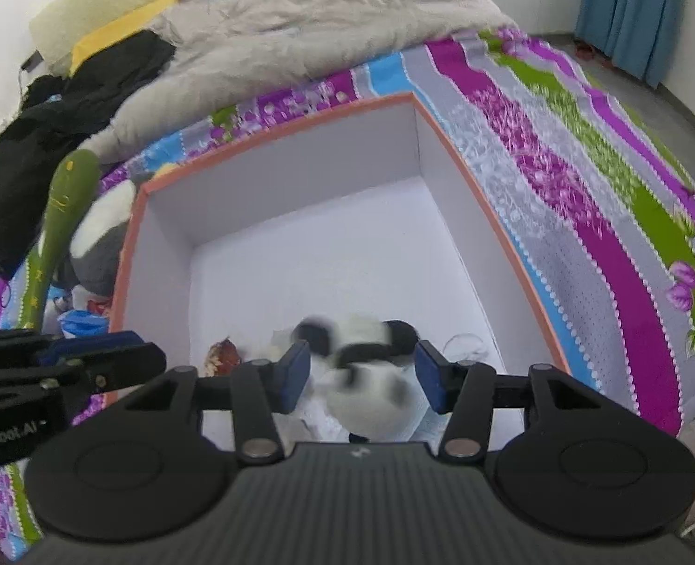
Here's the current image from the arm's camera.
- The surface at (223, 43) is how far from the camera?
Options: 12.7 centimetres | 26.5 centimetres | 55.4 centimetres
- 55.4 centimetres
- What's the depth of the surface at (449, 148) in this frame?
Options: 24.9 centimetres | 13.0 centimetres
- 24.9 centimetres
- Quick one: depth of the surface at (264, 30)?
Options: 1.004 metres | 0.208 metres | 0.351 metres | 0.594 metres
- 0.594 metres
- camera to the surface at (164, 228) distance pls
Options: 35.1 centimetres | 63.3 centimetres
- 35.1 centimetres
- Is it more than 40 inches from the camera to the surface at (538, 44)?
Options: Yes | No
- No
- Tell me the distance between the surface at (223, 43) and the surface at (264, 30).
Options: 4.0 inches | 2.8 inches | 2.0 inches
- 4.0 inches
